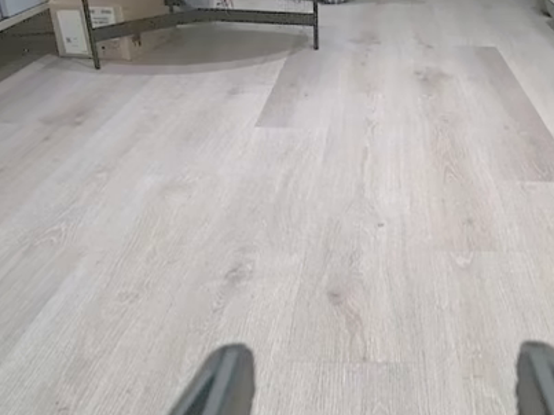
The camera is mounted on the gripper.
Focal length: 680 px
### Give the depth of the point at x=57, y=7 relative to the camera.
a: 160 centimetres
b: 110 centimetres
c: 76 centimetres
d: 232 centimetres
d

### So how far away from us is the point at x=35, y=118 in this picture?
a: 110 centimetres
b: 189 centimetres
b

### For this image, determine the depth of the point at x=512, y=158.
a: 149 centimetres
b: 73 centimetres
a

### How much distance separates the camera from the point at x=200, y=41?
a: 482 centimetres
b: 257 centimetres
b

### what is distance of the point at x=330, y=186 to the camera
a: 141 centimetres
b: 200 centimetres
a

